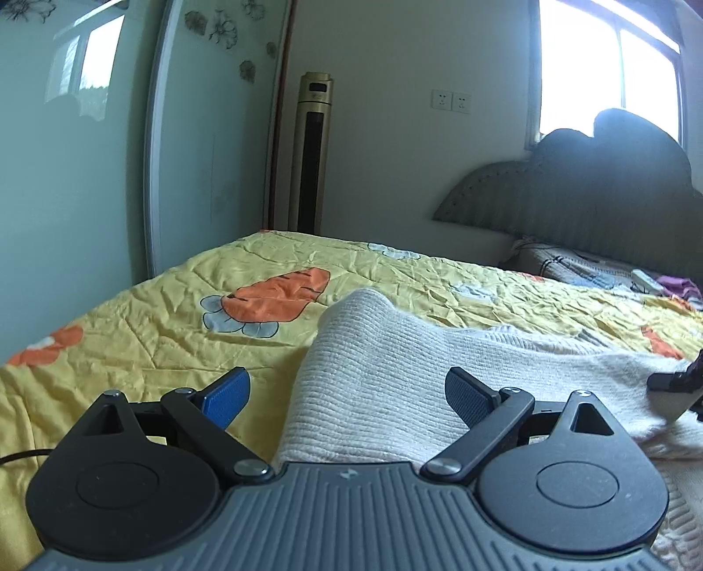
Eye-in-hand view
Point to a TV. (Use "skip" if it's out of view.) skip
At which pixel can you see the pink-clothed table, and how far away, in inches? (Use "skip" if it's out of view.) skip
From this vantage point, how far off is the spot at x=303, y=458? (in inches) Approximately 5.9 inches
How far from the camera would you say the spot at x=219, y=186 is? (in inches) Approximately 41.7 inches
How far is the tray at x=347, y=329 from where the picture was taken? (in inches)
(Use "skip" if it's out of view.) skip
